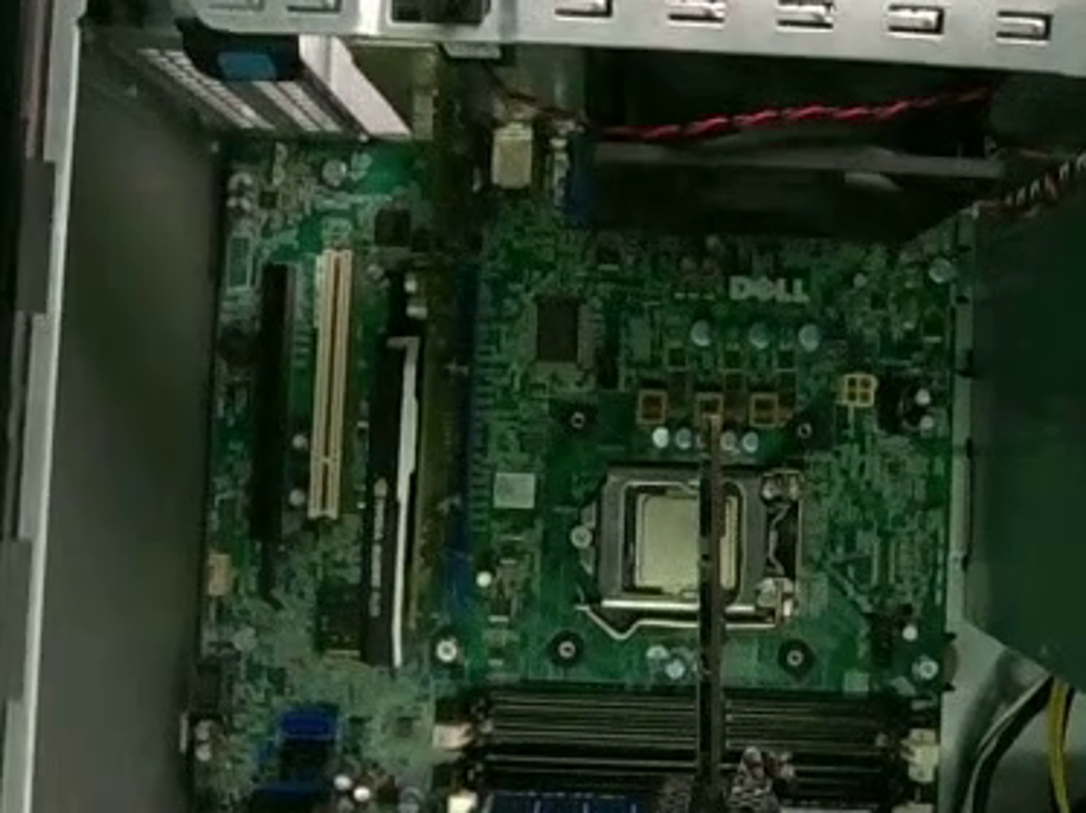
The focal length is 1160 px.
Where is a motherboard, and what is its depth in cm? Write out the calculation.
Location: (483, 393)
Edges: (211, 505), (953, 547)
Span in the image = √((953 - 211)² + (547 - 505)²) = 743 px
Physical span ≈ 24.5 cm
Distance from the camera = focal length · physical span / span in the image = 1160 · 24.5 / 743 = 38.3 cm
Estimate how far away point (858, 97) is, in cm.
24.0
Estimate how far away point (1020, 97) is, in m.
0.253
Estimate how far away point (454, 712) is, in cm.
35.8
